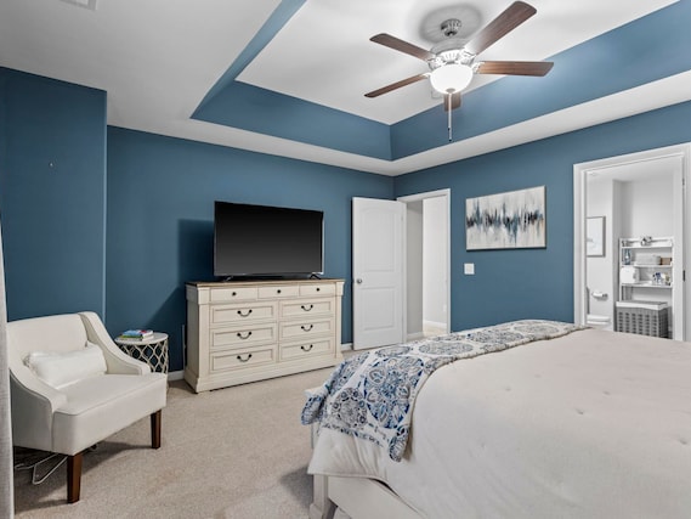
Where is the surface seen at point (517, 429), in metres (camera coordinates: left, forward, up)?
(-0.49, 1.12, -0.48)

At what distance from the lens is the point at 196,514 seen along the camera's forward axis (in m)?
1.76

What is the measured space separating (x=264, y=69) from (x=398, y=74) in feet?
3.71

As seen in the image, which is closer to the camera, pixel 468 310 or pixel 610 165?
pixel 610 165

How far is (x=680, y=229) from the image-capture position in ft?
9.75

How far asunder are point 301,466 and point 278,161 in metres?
3.25

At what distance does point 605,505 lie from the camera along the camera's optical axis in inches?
36.3

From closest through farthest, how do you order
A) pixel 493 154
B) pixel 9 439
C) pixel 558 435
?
pixel 558 435
pixel 9 439
pixel 493 154

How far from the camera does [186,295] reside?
385cm

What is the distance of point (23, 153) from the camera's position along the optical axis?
2526mm

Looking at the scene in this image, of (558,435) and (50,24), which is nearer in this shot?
(558,435)

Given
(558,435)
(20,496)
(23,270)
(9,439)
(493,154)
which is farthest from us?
(493,154)

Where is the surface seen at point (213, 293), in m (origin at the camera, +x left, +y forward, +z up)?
(1.17, 3.44, -0.30)

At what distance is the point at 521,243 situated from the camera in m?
4.00

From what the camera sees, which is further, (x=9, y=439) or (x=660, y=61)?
(x=660, y=61)

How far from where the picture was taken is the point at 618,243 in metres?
4.92

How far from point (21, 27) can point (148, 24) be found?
2.29 feet

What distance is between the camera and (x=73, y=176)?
270 centimetres

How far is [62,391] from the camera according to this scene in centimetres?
207

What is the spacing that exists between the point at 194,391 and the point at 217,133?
237 cm

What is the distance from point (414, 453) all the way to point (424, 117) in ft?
11.9

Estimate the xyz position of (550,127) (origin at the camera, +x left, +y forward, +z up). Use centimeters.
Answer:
(-181, 348, 117)

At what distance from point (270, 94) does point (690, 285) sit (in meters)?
3.75
